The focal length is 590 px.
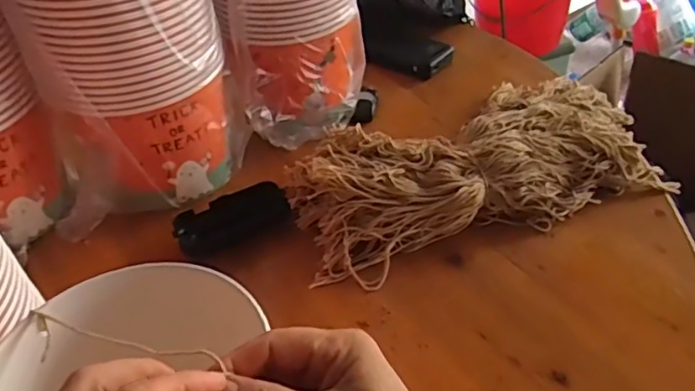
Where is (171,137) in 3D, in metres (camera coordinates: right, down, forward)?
(-0.169, -0.056, 0.583)

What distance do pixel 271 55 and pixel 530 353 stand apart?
0.396 m

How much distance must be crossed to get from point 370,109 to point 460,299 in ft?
0.997

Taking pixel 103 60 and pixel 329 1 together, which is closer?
pixel 103 60

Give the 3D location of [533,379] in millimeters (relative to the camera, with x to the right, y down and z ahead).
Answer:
(145, 143, 455)

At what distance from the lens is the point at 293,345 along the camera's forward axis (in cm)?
28.8

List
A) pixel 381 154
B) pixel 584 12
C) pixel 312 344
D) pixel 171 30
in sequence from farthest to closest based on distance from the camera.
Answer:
pixel 584 12
pixel 381 154
pixel 171 30
pixel 312 344

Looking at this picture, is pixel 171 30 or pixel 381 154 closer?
pixel 171 30

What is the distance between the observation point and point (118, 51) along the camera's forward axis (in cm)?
51.3

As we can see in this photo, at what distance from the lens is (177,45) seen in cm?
52.5

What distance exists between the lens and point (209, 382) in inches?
10.42

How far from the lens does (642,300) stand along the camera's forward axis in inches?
19.74

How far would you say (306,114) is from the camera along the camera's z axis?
70.2 cm

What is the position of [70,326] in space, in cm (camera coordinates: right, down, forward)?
(-16.1, 7.7, 36.1)

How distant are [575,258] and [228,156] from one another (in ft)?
1.261

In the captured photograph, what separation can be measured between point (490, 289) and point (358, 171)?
16.3 cm

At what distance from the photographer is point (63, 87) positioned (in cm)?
52.9

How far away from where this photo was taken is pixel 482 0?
1.618 m

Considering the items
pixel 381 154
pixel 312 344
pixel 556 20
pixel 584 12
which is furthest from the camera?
pixel 584 12

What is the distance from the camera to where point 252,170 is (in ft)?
2.252

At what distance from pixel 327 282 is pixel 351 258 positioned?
0.113ft

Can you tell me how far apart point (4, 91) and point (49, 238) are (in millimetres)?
163

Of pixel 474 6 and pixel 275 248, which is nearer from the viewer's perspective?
pixel 275 248
